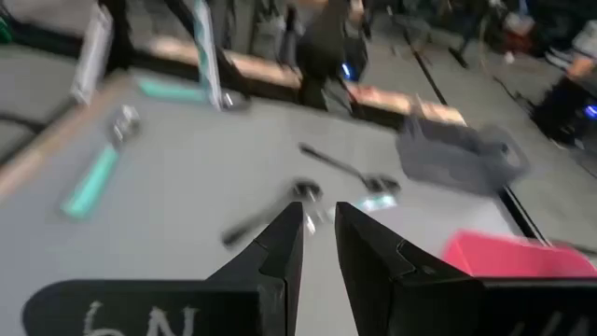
Should the end effector go left or right so it's aligned with the thin handle seen at (81,201)? Tell me briefly.

My answer: left.

How far from the tips of my gripper is the black spoon seen at (303,191)? (Unit: inches) Tell me briefly.

It's 12.7 inches.

Distance from the jaw tips to the thin handle seen at (81,201) along the approach axis? (Unit: inches) Tell me briefly.

Something like 8.0 inches.

